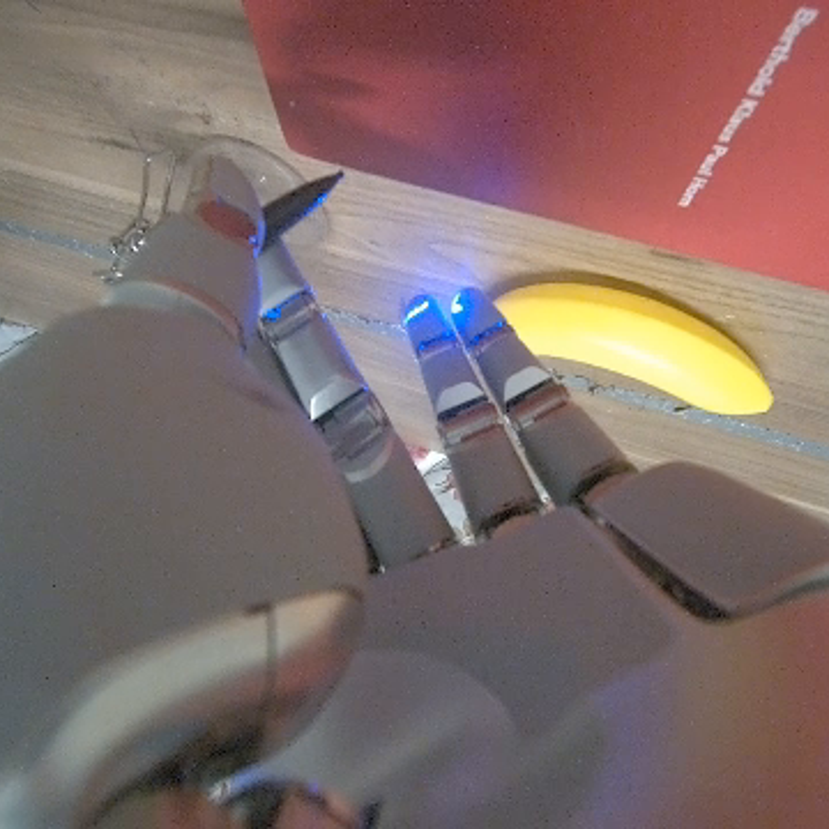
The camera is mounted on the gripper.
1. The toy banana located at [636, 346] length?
Maybe 141 mm.
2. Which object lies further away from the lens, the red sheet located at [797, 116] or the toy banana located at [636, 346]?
The toy banana is further away.
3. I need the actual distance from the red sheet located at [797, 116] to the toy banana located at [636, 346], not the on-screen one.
Roughly 129 mm in a straight line.
